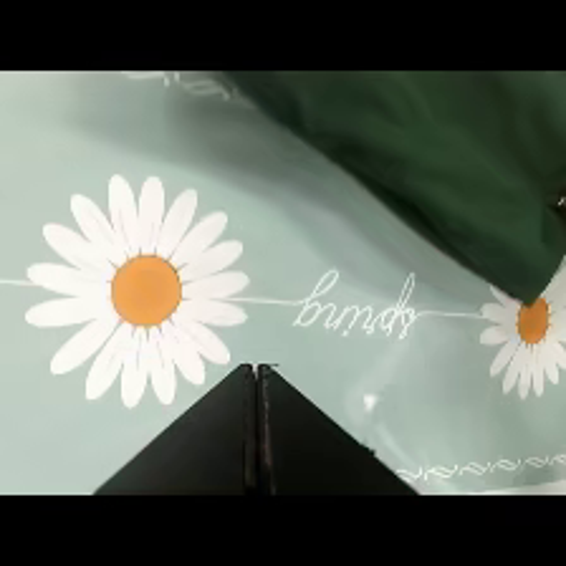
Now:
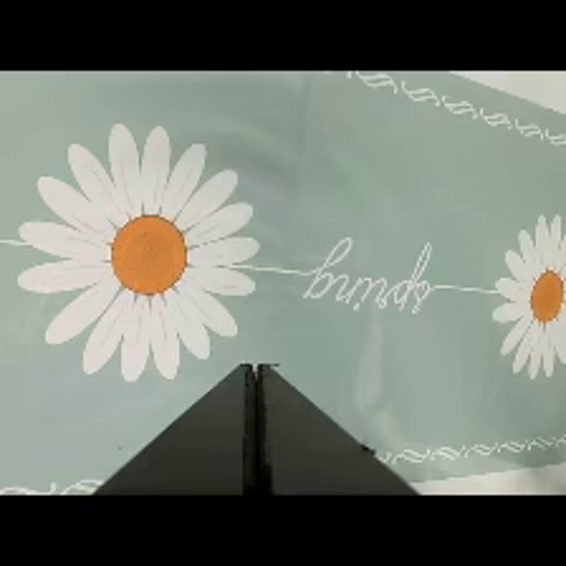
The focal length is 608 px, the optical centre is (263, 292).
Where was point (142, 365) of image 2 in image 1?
[141, 391]
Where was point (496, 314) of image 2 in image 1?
[483, 337]
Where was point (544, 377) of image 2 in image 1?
[534, 397]
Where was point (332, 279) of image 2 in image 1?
[319, 308]
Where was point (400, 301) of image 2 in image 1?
[387, 327]
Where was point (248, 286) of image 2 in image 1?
[240, 317]
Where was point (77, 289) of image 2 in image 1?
[79, 323]
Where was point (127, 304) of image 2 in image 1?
[126, 336]
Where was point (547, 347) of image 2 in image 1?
[535, 368]
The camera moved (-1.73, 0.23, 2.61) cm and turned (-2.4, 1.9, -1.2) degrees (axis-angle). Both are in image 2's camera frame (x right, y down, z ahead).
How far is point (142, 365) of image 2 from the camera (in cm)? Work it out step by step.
Match in image 1: (141, 391)
Lens distortion: small
Without the rotation = (141, 391) rotated by (2.4, -1.9, 1.2) degrees = (119, 363)
Disparity in x = 119 - 142 = -23 px
Pixels from centre = 119 - 263 = -144 px
Depth = (focal length · move right - pixels from centre · move ahead) / disparity = (608 · (-1.73) - (-144) · 2.61) / (-23) = (-1051.84 - (-375.84)) / (-23) = -676 / (-23) = 29.4 cm
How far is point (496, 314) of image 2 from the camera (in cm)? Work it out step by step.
Match in image 1: (483, 337)
Lens distortion: small
Without the rotation = (483, 337) rotated by (2.4, -1.9, 1.2) degrees = (459, 315)
Disparity in x = 459 - 496 = -37 px
Pixels from centre = 459 - 263 = 196 px
Depth = (focal length · move right - pixels from centre · move ahead) / disparity = (608 · (-1.73) - 196 · 2.61) / (-37) = (-1051.84 - 511.56) / (-37) = -1563.4 / (-37) = 42.3 cm
